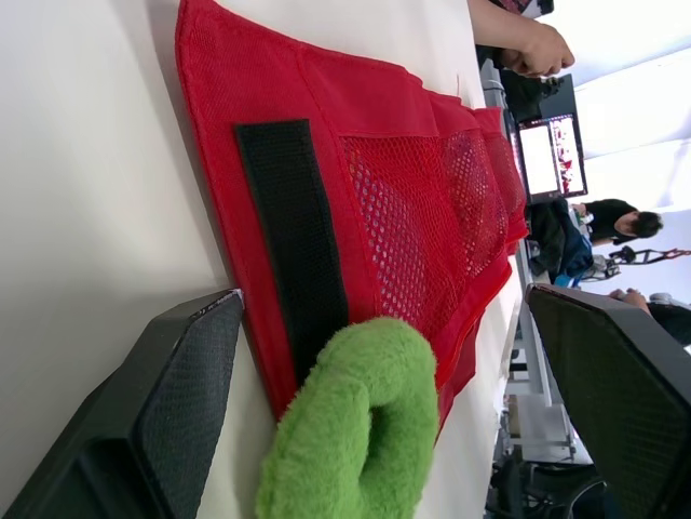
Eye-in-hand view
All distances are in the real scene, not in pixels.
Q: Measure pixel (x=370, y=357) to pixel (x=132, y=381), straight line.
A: 5.4 centimeters
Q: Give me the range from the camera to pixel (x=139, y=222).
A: 8.3 centimeters
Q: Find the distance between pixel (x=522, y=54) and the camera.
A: 85.2 centimeters
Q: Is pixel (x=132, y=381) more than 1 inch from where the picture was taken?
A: Yes
